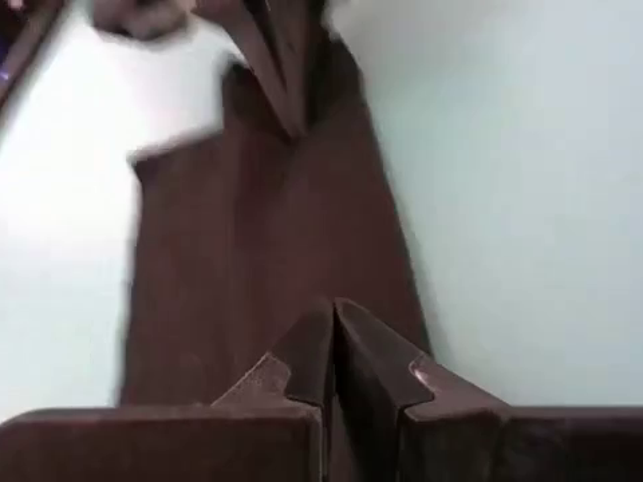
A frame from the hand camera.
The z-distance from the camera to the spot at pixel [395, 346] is 7.9 centimeters.
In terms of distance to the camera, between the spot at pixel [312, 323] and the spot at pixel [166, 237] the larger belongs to the spot at pixel [166, 237].
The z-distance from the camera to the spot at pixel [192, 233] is 26.4 centimeters.
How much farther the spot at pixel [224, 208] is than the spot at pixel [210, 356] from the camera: 4.2 centimeters.
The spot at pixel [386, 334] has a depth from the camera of 8.5 centimeters.
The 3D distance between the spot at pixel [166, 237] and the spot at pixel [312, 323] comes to 20.6 centimeters.
